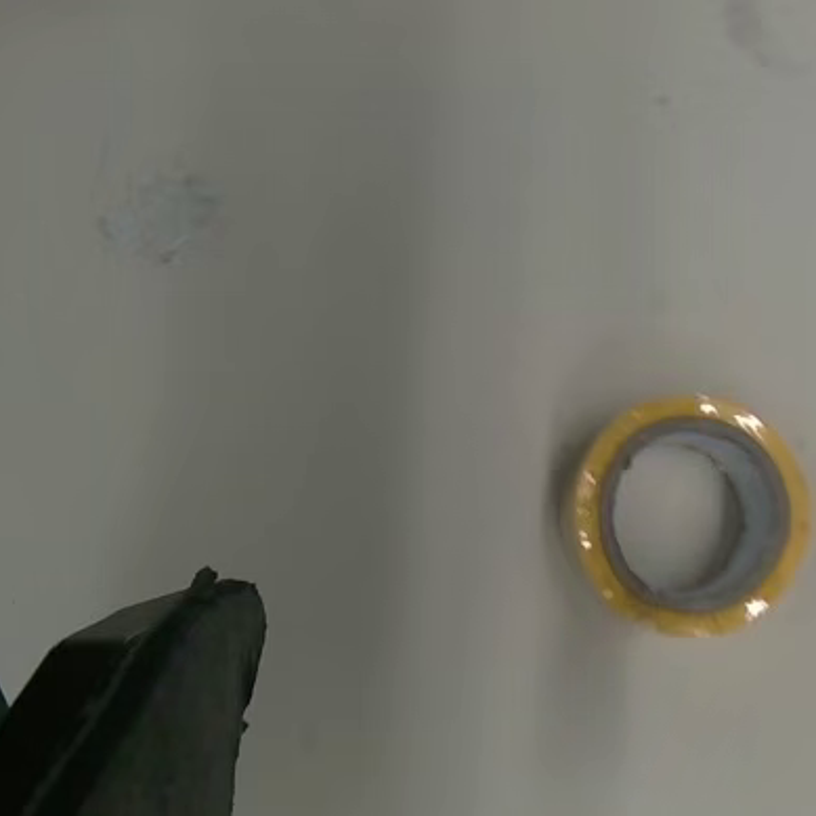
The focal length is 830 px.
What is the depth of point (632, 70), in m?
0.16
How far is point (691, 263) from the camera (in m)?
0.16
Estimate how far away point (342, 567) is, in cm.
15.6
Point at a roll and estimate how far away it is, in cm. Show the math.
Location: (686, 517)
Opposite edges: (583, 461), (795, 567)
Span in the image = √((795 - 583)² + (567 - 461)²) = 237 px
Physical span ≈ 4.4 cm
Distance = focal length × physical span / span in the image = 830 × 4.4 / 237 = 15.4 cm
